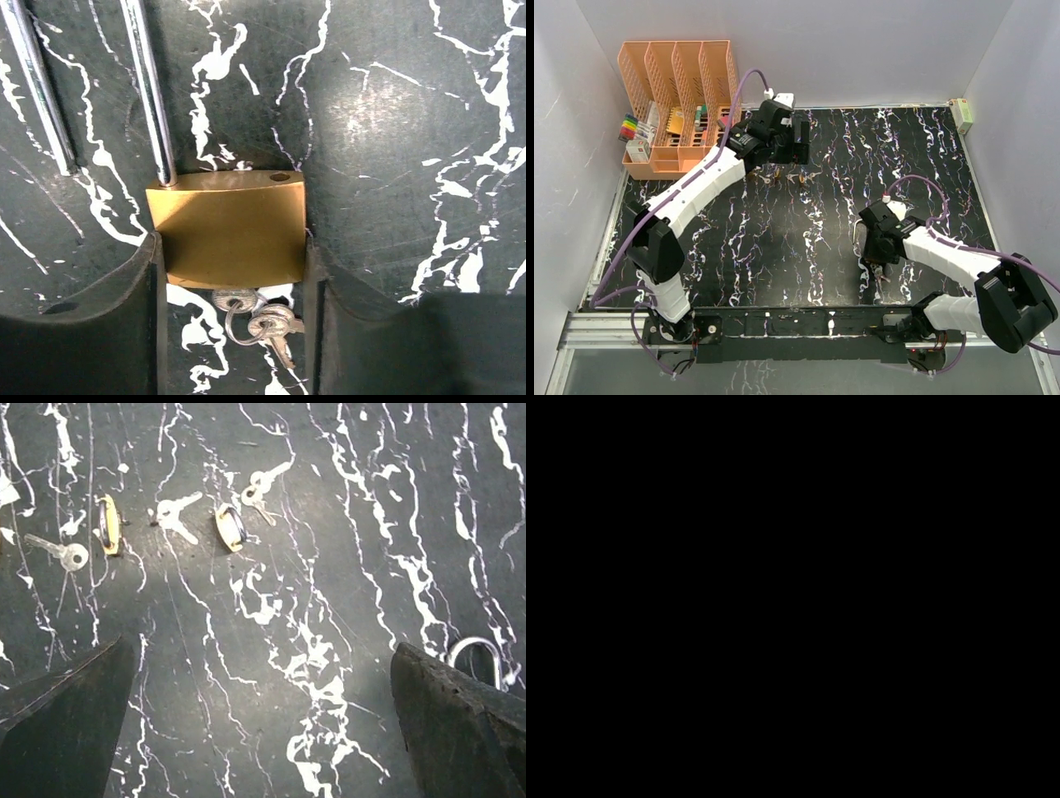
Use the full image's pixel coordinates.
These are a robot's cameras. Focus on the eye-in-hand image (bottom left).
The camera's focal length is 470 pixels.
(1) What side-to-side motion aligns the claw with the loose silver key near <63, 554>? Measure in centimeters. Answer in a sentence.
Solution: The off-center distance of the loose silver key near <63, 554> from the gripper centerline is 14 cm to the left.
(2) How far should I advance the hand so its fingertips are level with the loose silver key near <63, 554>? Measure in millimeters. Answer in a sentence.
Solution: Only counting the approach direction, the loose silver key near <63, 554> is forward of the fingertip plane by 143 mm.
